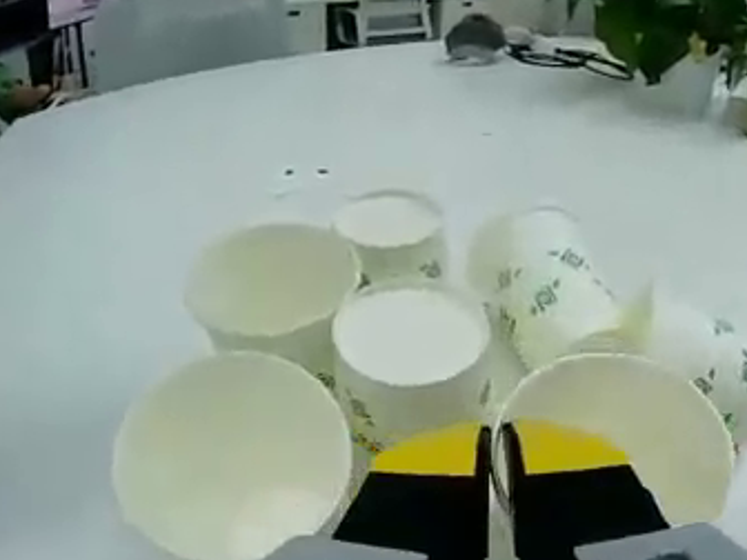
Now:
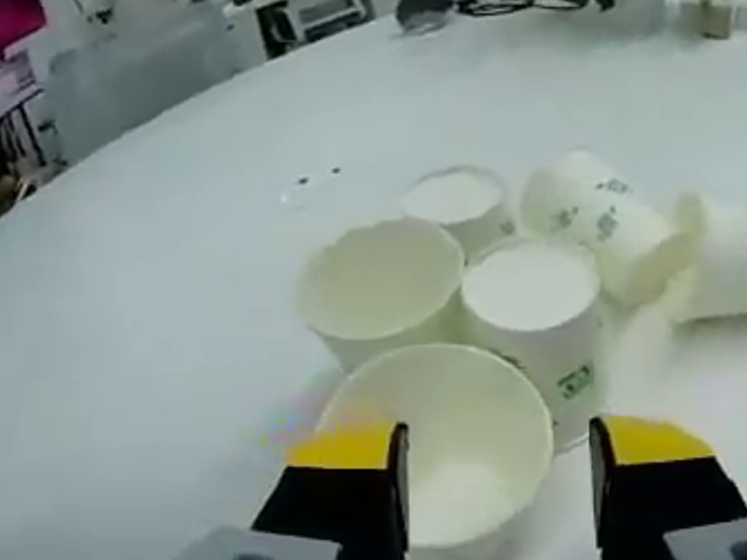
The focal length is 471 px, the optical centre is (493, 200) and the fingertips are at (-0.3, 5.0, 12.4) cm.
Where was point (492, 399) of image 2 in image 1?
[308, 436]
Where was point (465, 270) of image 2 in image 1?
[353, 296]
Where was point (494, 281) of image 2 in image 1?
[373, 316]
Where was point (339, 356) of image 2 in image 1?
[212, 341]
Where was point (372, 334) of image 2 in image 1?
[233, 329]
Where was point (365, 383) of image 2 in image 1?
[190, 373]
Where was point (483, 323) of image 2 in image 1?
[337, 355]
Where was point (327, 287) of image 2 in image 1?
[215, 272]
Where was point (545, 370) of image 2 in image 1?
[393, 429]
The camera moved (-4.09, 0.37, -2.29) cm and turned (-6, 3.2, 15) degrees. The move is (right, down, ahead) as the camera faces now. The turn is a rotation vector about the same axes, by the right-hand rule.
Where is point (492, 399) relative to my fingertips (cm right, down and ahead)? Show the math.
In image 1: (308, 436)
Lens distortion: too large to triangulate
Estimated depth ~ 14.4 cm
Right of the camera ~ 0.0 cm
Down from the camera ~ 6.5 cm
Offset = (right, down, depth) - fingertips = (0.0, 6.5, 14.4) - (-0.3, 5.0, 12.4) = (0.3, 1.5, 2.0) cm
Would closing now pinch that exact spot? no
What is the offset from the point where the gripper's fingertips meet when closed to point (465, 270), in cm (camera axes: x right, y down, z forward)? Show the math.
In image 1: (353, 296)
Lens distortion: small
Without the rotation = (353, 296) rotated by (6, -3.2, -15) degrees = (351, 283)
Shift in x = 351 - 465 = -114 px
Pixels from centre = 351 - 493 = -142 px
Depth = (focal length * move right - pixels from centre * move ahead) / shift = (471 * (-4.09) - (-142) * (-2.29)) / (-114) = (-1926.39 - 325.18) / (-114) = -2251.57 / (-114) = 19.8 cm
Right of the camera = (x - centre x) * depth / focal length = (465 - 493) * 19.8 / 471 = -1.2 cm
Down from the camera = (y - centre y) * depth / focal length = (270 - 200) * 19.8 / 471 = 2.9 cm
Offset = (right, down, depth) - fingertips = (-1.2, 2.9, 19.8) - (-0.3, 5.0, 12.4) = (-0.9, -2.1, 7.4) cm
Would closing now pinch that exact spot? no
